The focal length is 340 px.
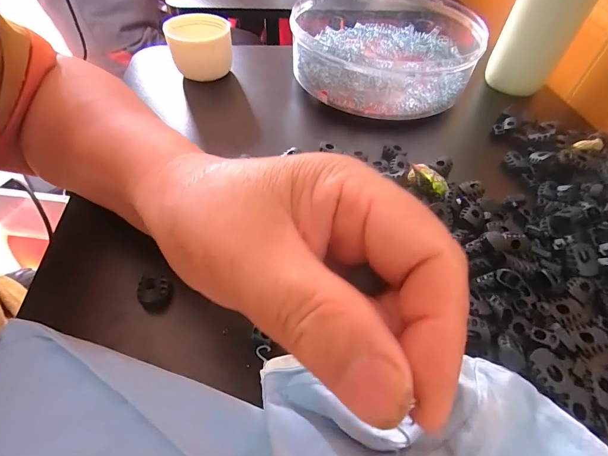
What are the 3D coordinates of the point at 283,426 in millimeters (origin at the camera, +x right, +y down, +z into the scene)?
(-9, 93, 164)

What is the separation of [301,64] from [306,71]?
15 mm

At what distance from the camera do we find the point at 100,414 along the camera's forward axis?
0.17 m

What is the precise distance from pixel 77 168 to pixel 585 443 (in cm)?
29.5

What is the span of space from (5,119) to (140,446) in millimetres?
202

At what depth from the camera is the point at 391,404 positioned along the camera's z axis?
0.08 meters

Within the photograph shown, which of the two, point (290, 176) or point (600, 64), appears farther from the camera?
point (600, 64)

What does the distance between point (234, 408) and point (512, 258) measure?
18.5 cm

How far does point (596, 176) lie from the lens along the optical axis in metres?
0.25

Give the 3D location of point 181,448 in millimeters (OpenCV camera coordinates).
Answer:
(-56, 101, 162)

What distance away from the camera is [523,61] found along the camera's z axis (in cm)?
38.6

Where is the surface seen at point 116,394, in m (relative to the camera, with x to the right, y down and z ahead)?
(-0.093, 0.083, 0.175)

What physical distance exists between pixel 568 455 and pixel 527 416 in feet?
0.06

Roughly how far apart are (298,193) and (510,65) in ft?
1.36

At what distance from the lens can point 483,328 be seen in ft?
0.60

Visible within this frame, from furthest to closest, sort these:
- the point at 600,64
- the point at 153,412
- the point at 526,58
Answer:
1. the point at 526,58
2. the point at 600,64
3. the point at 153,412

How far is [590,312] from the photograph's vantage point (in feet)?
0.67

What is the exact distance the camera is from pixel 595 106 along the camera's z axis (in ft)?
1.14

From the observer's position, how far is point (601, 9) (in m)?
0.30

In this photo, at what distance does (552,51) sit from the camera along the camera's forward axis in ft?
1.25

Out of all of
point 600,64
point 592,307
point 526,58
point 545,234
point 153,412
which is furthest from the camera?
point 526,58

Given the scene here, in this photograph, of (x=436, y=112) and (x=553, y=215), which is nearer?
(x=553, y=215)

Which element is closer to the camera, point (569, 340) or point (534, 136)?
point (569, 340)
